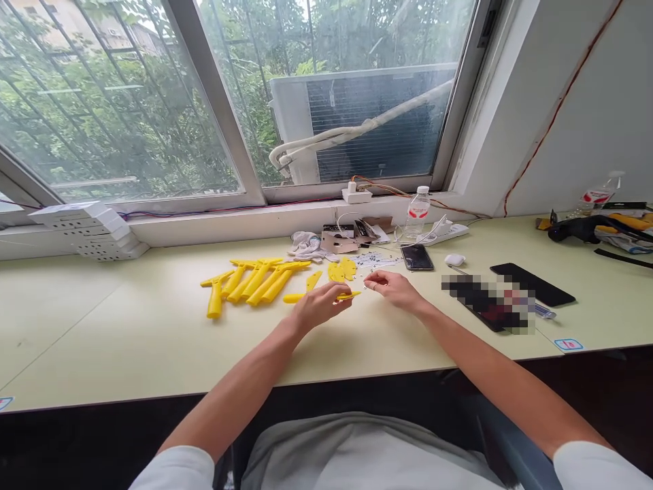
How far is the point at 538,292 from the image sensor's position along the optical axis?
19.86 inches

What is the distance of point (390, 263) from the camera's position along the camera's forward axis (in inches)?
24.91

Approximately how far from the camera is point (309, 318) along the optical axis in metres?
0.394

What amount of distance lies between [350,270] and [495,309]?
0.341m

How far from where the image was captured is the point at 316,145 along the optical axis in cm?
79.1

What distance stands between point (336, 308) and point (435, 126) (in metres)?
0.788

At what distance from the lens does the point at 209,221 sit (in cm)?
79.2

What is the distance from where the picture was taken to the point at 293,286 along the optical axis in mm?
565

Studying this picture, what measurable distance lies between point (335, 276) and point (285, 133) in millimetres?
714

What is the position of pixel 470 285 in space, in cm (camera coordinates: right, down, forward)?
(33.8, 12.8, 50.1)

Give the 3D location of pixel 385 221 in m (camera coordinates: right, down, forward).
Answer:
(0.229, -0.120, 0.839)

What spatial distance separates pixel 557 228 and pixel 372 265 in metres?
0.588

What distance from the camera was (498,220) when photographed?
31.98 inches

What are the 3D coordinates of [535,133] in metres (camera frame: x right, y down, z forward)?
(0.602, -0.426, 0.618)

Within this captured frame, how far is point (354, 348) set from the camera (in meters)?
0.401

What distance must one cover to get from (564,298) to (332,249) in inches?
22.78

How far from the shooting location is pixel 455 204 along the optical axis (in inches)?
30.61

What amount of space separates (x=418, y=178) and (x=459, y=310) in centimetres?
63.4
